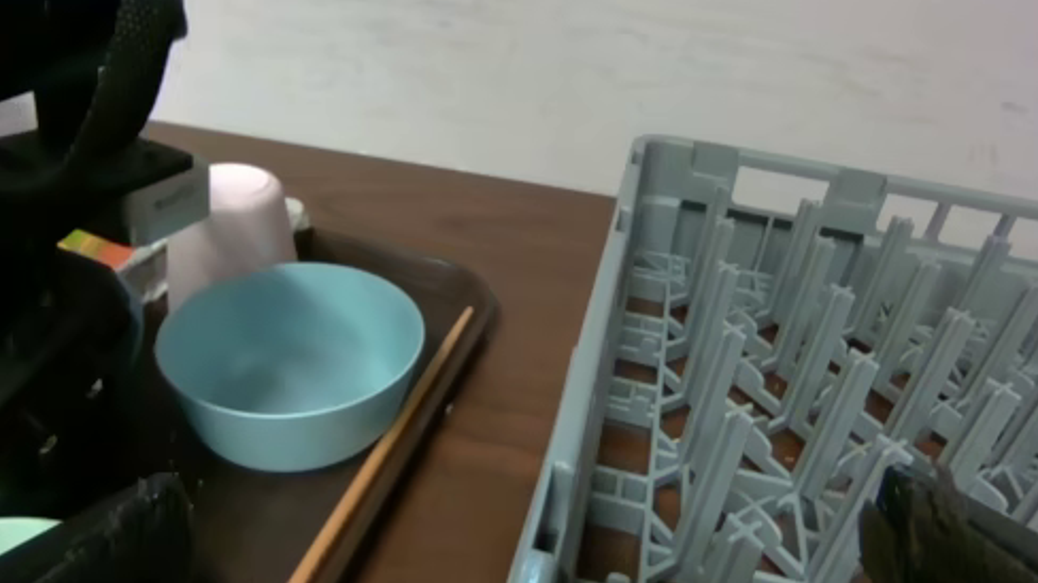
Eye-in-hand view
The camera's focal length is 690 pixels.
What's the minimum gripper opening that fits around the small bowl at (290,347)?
Probably around 109 millimeters.
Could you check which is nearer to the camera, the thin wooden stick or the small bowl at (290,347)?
The thin wooden stick is the nearer one.
